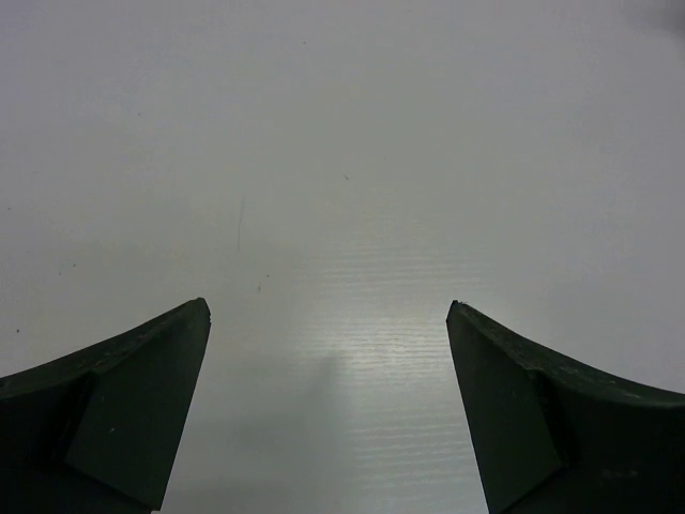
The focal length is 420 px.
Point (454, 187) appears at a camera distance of 11.6 in.
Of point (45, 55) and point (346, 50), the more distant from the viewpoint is point (346, 50).
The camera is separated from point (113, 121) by 10.0 in.
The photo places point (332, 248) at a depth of 10.3 in.
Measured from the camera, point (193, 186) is 10.0 in away.
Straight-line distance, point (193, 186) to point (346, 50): 6.1 in.
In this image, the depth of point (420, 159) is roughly 11.6 in.
